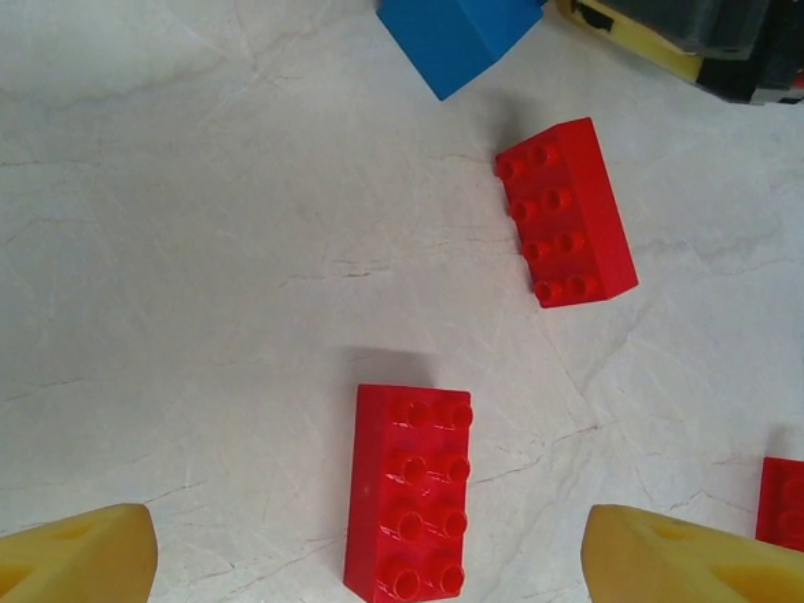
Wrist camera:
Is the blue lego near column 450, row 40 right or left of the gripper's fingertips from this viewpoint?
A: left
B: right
B: right
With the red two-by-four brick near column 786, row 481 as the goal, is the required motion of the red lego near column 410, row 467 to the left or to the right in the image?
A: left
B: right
B: right
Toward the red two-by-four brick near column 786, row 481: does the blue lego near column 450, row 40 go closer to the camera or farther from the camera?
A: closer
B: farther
B: farther
